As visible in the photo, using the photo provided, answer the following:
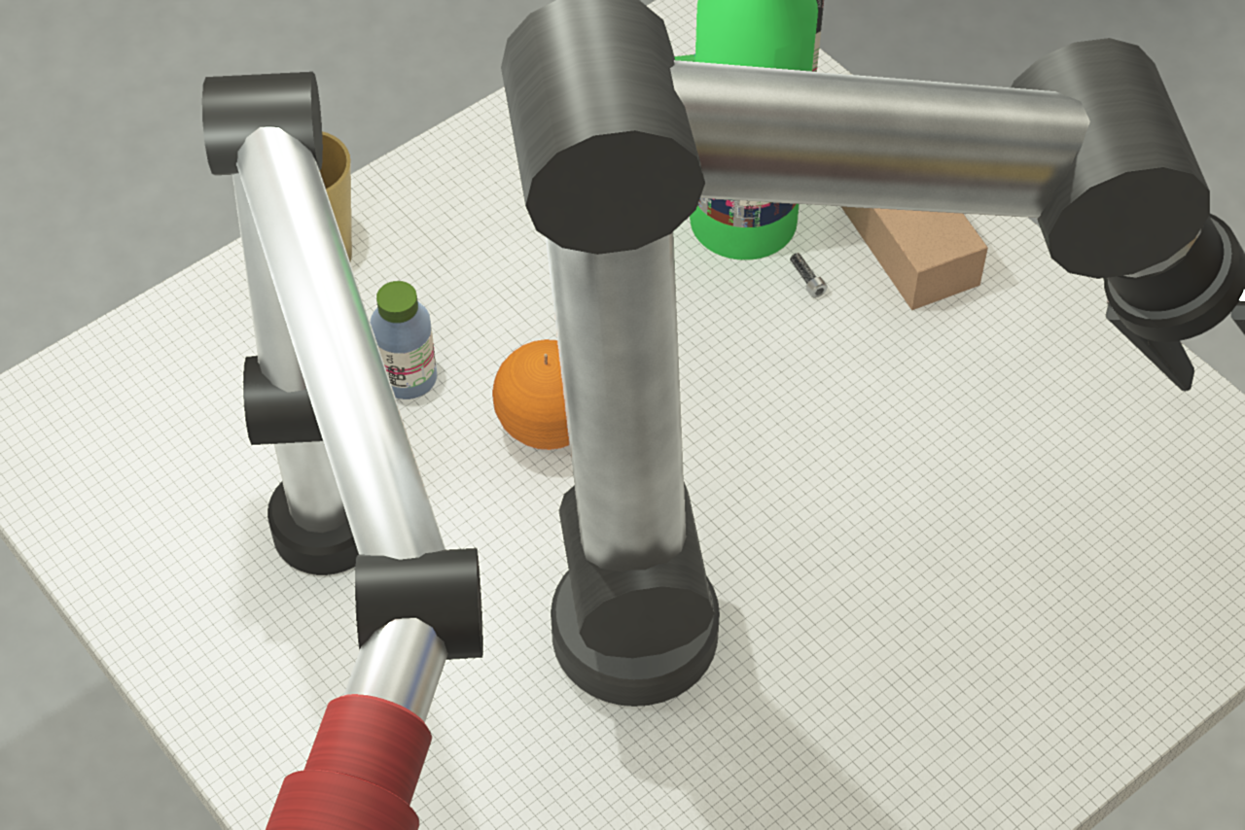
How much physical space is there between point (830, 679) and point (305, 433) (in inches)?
15.82

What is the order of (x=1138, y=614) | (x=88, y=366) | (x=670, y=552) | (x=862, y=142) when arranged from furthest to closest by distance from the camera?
(x=88, y=366) → (x=1138, y=614) → (x=670, y=552) → (x=862, y=142)

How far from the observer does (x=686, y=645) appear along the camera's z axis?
1.457 metres

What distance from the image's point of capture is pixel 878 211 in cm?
167.1

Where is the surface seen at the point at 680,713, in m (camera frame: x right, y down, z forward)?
(0.040, 0.207, 1.465)

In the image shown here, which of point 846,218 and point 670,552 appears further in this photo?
point 846,218

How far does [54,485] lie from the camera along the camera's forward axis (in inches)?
62.15

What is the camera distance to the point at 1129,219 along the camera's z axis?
1141 mm

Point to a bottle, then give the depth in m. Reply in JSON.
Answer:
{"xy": [405, 339], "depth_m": 1.568}

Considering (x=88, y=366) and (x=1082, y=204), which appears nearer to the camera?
(x=1082, y=204)

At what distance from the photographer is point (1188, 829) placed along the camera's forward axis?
209.1 cm

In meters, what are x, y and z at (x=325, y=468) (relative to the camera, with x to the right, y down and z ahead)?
(-0.204, 0.037, 1.453)

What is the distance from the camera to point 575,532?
140.9 cm

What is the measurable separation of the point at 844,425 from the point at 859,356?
0.222 feet

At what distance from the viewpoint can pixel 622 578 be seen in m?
1.365

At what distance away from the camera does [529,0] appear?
2784 mm

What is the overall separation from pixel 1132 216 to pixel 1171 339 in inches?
5.44

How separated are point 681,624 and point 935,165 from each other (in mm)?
420
